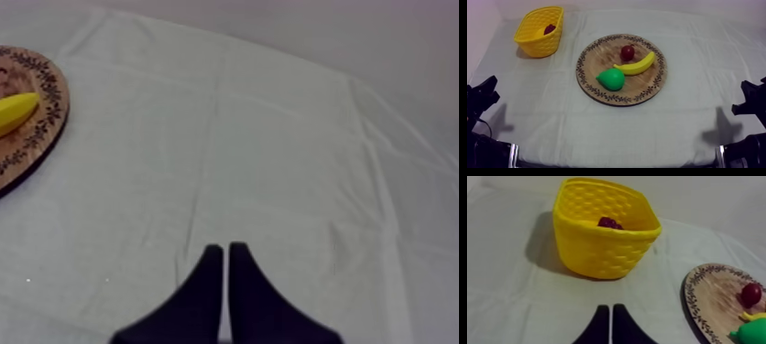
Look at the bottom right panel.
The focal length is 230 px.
[request] Distance of the yellow basket at pixel (595, 253) from the lens? Use centimetres.
[reply] 37.5
[request] Quick check: width of the yellow basket at pixel (595, 253)? Use centimetres.
[reply] 17.0
